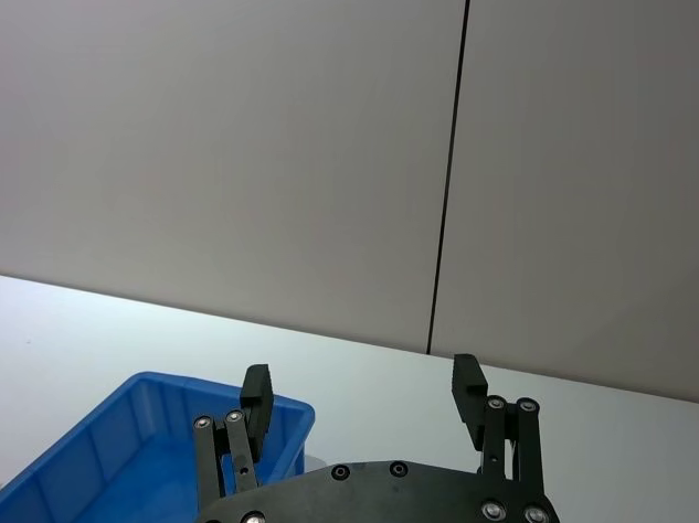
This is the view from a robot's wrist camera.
In this image, which is closer: point column 127, row 66 or point column 684, row 29?
Point column 684, row 29
In this image, which is closer: point column 508, row 504 or point column 309, row 191?
Point column 508, row 504
In this image, which is closer: point column 487, row 135 or point column 87, row 425?
Point column 87, row 425
From the viewpoint of this shot, is point column 347, row 407 under 60 centimetres away?
Yes
How far are point column 684, row 29 and point column 127, row 66 from each other?
59.2 centimetres
Give an estimate of the distance between point column 487, row 135 and point column 309, row 191.
21.4 centimetres
What is the true 3D distance from point column 508, row 504 to point column 347, row 407?
38.4 centimetres
